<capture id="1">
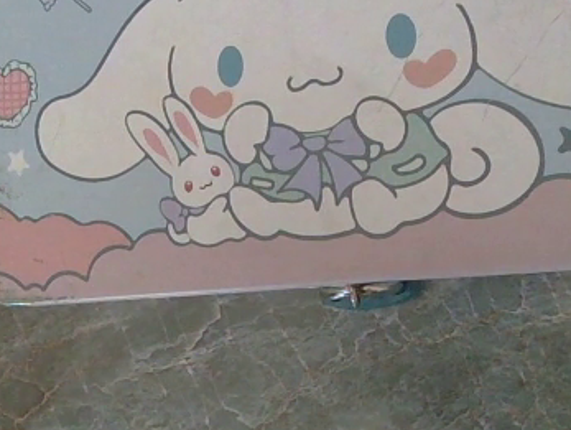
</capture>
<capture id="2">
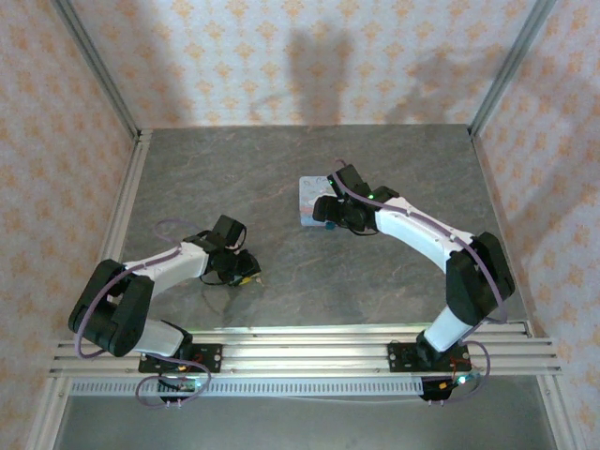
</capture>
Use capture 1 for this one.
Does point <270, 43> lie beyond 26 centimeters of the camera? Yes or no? no
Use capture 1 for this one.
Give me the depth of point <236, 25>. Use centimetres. 13.3 centimeters
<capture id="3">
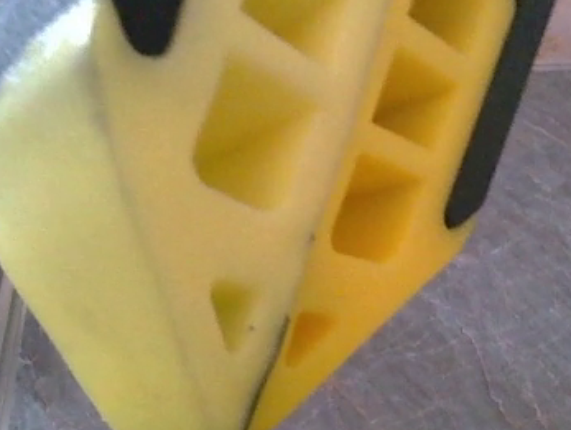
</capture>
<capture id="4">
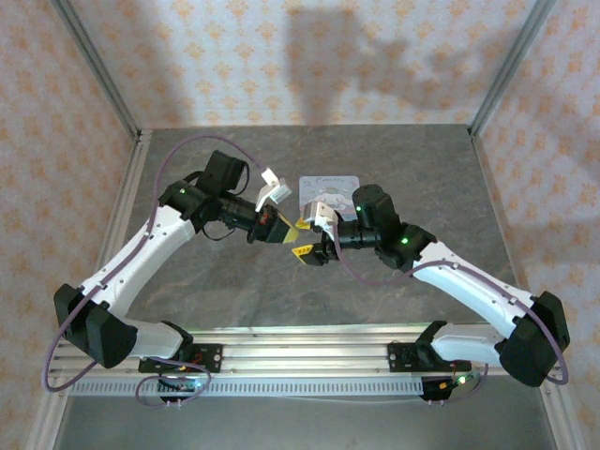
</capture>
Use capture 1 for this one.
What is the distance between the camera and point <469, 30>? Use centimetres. 11.9 centimeters
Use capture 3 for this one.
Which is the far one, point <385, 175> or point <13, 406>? point <13, 406>
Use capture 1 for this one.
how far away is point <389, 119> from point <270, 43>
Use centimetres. 2.9 centimeters
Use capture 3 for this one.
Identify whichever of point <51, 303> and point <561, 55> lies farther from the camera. point <561, 55>
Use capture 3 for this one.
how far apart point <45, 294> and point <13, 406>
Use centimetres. 34.8 centimeters
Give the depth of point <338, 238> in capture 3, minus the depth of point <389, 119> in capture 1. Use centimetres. -5.2 centimeters
